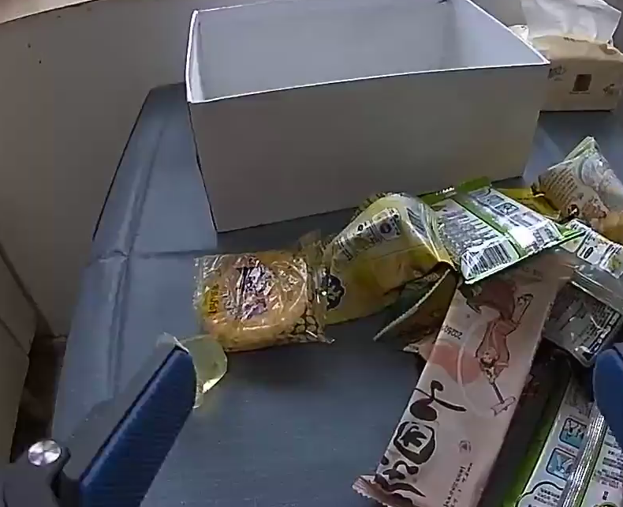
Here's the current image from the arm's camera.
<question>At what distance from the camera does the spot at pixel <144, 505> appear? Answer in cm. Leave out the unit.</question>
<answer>25</answer>
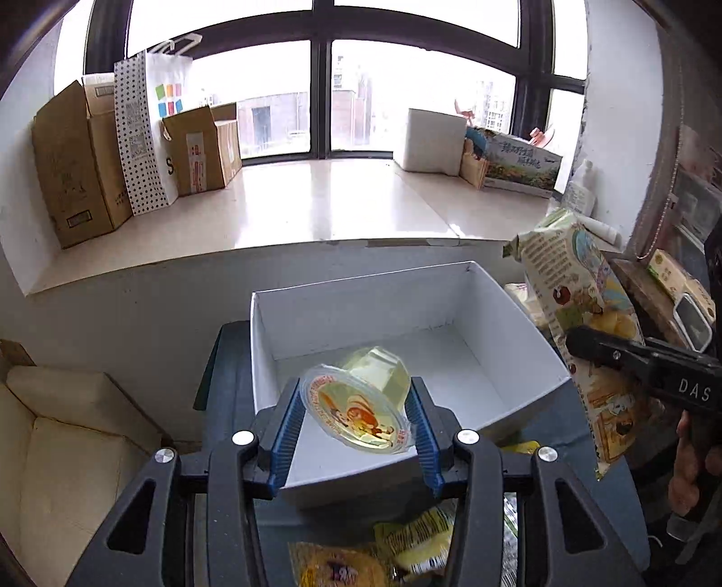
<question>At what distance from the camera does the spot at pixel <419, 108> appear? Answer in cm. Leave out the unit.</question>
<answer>54</answer>
